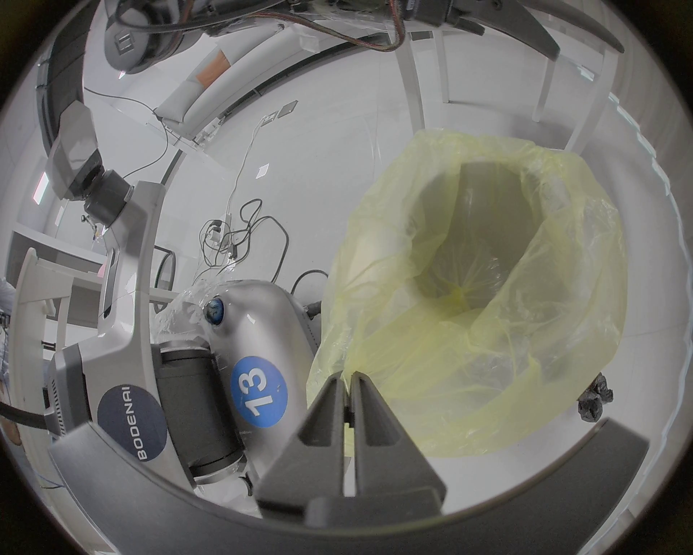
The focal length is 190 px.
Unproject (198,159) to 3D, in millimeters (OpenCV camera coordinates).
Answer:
(-1573, -1256, 1466)

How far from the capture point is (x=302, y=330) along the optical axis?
0.26 meters

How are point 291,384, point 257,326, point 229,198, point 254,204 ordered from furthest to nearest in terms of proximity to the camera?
point 229,198
point 254,204
point 257,326
point 291,384

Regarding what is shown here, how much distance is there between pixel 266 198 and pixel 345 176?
35.3 cm

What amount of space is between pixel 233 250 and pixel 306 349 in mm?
647

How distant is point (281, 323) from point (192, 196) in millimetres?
1609

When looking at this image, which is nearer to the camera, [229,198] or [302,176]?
[302,176]

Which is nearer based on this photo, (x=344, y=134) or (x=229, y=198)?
(x=344, y=134)

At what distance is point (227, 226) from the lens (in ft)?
2.48

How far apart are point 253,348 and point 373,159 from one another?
1.969 ft

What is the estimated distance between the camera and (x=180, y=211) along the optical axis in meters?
1.22

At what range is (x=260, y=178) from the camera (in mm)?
770

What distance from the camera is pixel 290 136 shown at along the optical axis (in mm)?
773

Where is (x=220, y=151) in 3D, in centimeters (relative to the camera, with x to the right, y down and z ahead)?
(-102.8, -102.7, 117.9)

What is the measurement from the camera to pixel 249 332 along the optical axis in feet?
0.78

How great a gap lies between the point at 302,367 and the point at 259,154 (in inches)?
42.52

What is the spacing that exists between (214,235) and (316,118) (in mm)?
730

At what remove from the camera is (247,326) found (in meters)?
0.24

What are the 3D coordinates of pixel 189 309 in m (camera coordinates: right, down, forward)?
(-0.333, 0.068, 0.324)

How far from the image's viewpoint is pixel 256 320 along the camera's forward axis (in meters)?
0.25

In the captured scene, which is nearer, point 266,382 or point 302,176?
point 266,382

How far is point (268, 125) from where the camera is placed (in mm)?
930

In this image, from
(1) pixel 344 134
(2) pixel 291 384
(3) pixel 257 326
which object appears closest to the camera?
(2) pixel 291 384
